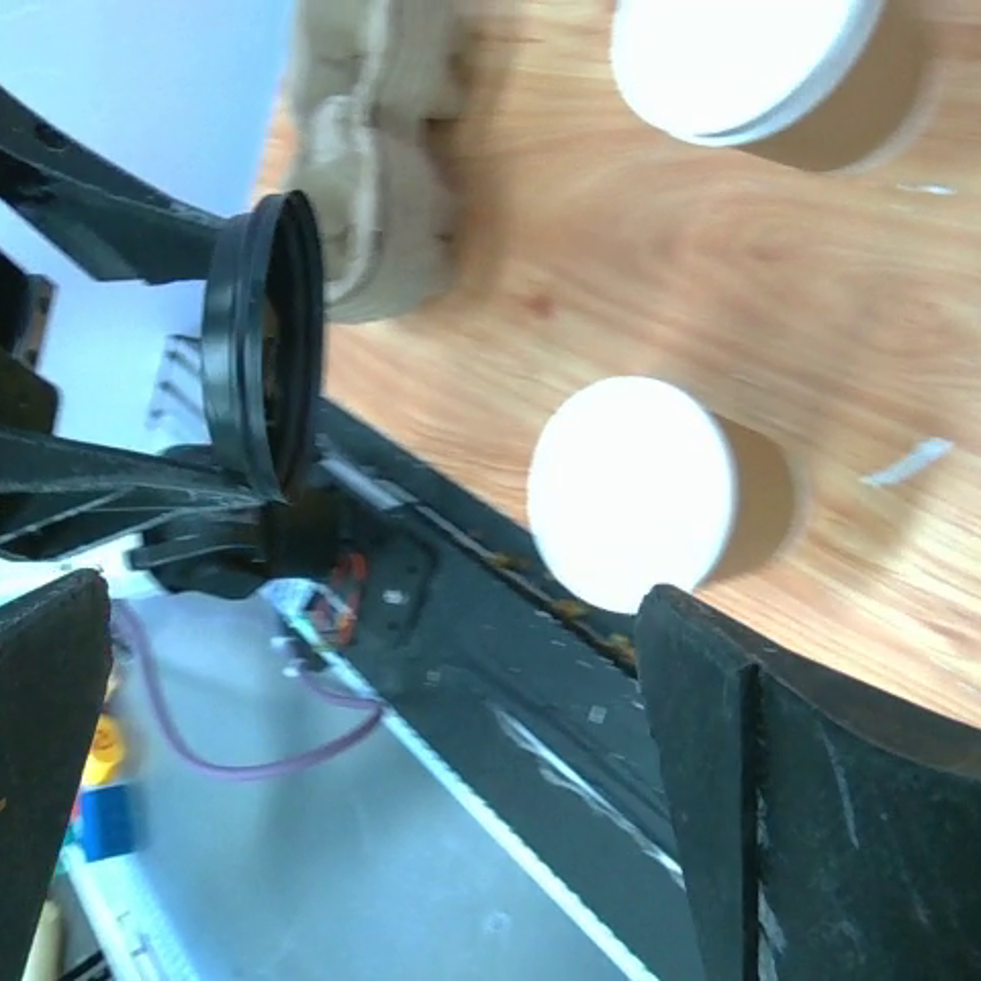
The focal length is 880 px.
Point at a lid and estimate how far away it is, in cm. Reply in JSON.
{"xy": [712, 60], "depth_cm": 29.6}
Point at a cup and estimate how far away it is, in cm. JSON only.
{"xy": [791, 80], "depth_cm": 27.5}
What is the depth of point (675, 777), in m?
0.125
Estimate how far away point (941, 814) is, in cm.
6.2
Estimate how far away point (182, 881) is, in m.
0.762
